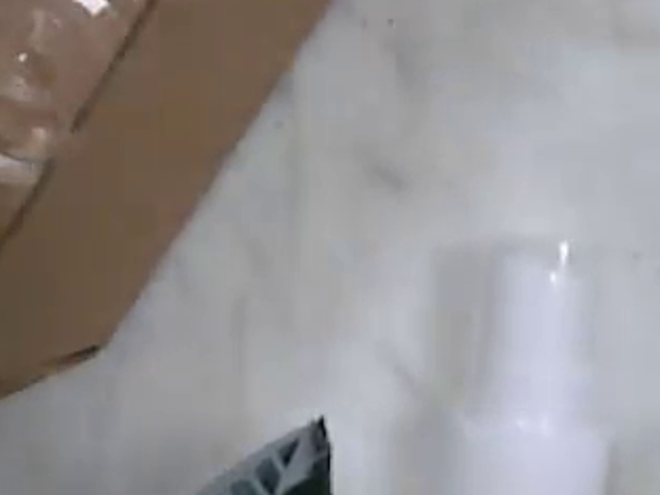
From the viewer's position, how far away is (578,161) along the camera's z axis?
0.136 m

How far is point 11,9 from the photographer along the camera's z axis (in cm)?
15.3

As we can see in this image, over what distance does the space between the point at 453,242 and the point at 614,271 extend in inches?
0.93

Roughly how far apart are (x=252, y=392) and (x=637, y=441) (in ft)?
0.193

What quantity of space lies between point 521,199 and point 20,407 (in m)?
0.087

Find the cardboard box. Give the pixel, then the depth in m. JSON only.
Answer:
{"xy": [174, 117], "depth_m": 0.121}

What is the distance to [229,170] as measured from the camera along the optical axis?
0.490ft

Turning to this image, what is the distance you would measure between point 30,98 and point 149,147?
0.138ft

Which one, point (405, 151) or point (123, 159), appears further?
point (405, 151)

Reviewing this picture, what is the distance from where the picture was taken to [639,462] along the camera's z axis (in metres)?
0.134

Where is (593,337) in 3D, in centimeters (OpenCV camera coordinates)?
(3.8, 1.3, 13.5)

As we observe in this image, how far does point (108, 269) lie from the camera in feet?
0.439

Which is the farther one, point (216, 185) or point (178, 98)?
point (216, 185)

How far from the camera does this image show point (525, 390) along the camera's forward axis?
0.133m

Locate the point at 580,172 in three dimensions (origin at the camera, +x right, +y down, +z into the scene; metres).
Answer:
(0.036, -0.011, 0.136)

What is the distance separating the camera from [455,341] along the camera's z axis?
0.141 m

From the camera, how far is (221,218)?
15.0 centimetres
